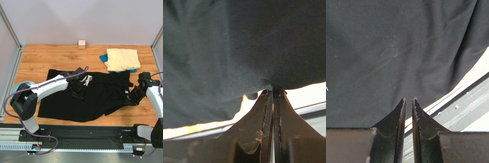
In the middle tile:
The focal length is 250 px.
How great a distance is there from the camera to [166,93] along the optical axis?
0.407 meters

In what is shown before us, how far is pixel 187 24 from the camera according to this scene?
248 mm

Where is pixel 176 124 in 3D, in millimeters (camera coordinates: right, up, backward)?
(-130, -83, -513)

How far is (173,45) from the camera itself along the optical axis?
0.954ft

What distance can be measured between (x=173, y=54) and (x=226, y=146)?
0.285 metres

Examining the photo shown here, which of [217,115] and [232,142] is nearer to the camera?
[232,142]

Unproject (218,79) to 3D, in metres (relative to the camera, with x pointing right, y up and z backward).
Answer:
(-0.031, 0.003, -0.313)

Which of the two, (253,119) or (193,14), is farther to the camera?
(193,14)

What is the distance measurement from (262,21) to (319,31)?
4.5 centimetres

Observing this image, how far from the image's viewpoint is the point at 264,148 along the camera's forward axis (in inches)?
2.69

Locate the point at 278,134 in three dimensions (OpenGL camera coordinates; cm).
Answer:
(1.1, -1.8, -8.4)

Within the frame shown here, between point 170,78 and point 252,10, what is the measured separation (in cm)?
20.7

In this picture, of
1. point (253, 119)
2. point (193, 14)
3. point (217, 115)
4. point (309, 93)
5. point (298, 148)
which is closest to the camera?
point (298, 148)

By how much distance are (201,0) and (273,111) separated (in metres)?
0.142

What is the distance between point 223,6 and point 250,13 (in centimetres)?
2.6

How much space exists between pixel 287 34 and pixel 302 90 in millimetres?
109

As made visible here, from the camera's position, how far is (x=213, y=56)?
278 mm

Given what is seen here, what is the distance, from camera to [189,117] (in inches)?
18.20

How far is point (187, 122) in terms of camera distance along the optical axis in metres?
0.489

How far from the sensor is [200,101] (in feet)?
1.279

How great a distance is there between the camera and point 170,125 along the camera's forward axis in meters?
0.535

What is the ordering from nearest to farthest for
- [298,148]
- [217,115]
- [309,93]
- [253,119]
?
[298,148] → [253,119] → [309,93] → [217,115]
